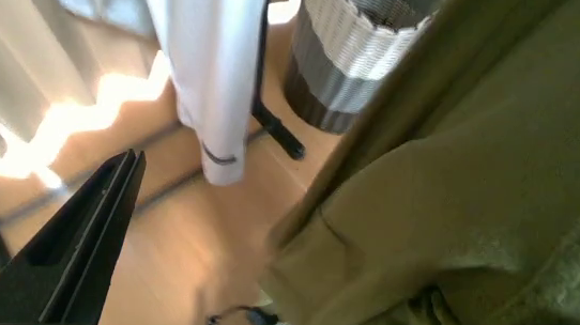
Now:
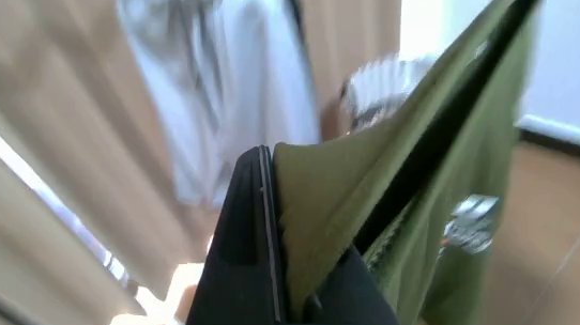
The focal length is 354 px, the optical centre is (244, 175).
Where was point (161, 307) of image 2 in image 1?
[26, 150]
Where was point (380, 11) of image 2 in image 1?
out of view
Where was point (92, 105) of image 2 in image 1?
out of view
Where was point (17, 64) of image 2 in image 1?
out of view
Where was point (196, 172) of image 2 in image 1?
out of view
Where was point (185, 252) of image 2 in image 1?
[66, 87]
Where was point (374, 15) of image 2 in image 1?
out of view
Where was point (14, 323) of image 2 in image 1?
out of view
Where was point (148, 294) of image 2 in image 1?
[8, 132]
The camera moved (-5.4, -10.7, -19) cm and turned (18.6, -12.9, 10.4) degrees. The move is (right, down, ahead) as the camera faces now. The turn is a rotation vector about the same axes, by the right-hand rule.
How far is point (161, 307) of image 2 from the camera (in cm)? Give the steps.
Match in image 1: (26, 150)
Lens distortion: small
Corrected for the turn = (26, 150) rotated by (-18.6, 12.9, -10.4) degrees = (126, 295)
Parallax in x = 126 - 161 = -35 px
Pixels from centre = 126 - 244 = -118 px
Depth = (focal length * move right - pixels from centre * move ahead) / parallax = (354 * (-5.4) - (-118) * (-19)) / (-35) = (-1911.6 - 2242) / (-35) = -4153.6 / (-35) = 118.7 cm
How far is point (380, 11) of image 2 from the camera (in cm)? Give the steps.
Match in image 1: out of view, so can't triangulate
Depth: about 118.4 cm
